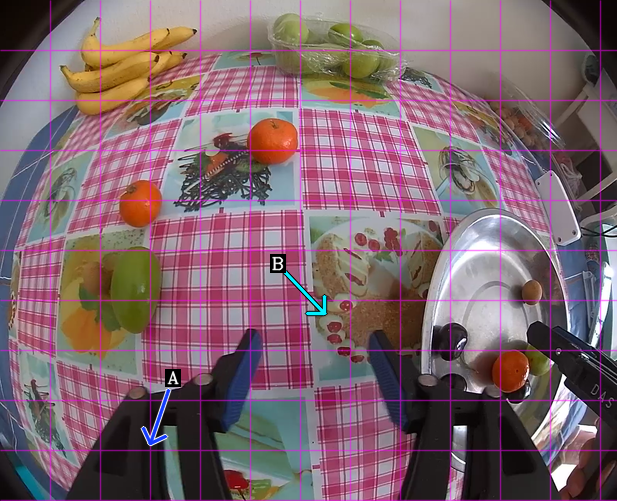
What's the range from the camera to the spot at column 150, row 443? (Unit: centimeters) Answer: 4.5
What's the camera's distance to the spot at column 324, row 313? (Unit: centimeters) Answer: 15.5
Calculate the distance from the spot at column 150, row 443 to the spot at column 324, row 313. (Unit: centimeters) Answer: 12.7
